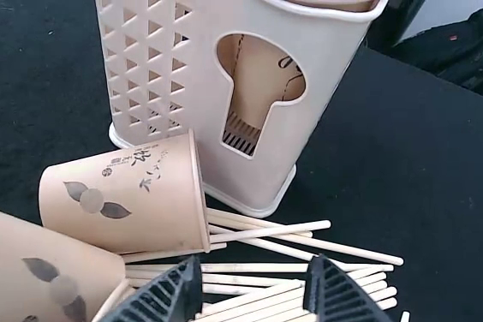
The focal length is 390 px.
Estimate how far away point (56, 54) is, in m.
0.312
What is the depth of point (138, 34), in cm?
20.5
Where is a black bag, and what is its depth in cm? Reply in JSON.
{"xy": [464, 53], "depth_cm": 76.4}
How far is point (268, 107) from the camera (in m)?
0.205
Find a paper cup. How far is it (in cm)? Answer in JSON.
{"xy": [131, 200], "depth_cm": 19.8}
